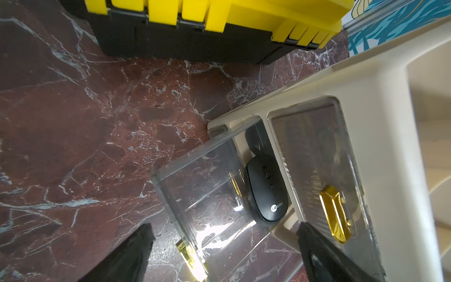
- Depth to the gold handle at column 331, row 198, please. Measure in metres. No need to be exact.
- It's 0.13 metres away.
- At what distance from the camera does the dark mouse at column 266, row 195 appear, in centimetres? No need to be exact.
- 22 centimetres.
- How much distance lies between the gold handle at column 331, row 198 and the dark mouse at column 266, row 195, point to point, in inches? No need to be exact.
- ~4 inches
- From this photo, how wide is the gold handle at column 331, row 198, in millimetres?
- It measures about 16 millimetres.
